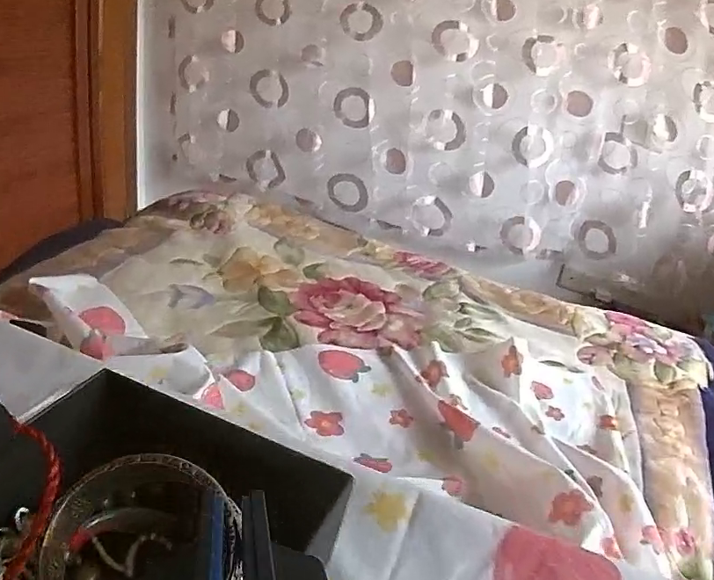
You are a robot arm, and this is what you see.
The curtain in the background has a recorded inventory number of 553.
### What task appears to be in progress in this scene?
Possibly handling items in a box

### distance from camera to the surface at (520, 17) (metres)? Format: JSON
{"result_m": 1.60}

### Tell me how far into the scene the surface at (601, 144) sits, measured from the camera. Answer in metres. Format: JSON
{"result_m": 1.69}

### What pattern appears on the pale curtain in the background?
Rings and circles

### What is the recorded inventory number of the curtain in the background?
The recorded inventory number of the curtain is 553.

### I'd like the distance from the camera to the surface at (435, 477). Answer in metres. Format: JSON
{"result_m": 0.64}

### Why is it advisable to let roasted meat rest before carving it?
Resting allows the juices to redistribute, so that less liquid is lost when the meat is carved.

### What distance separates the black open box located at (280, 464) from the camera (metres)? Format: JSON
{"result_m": 0.20}

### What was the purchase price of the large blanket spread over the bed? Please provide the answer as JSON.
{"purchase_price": null, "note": "The price cannot be determined from the photo."}

